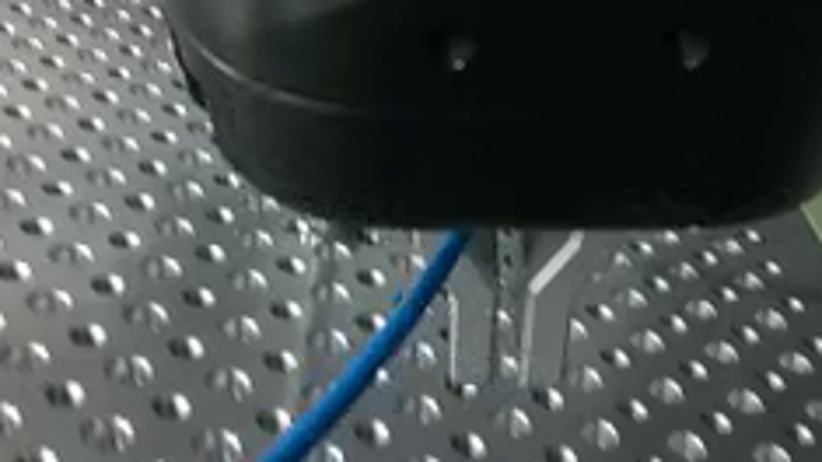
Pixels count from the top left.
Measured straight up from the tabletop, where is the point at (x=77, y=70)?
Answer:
~0.000 m.
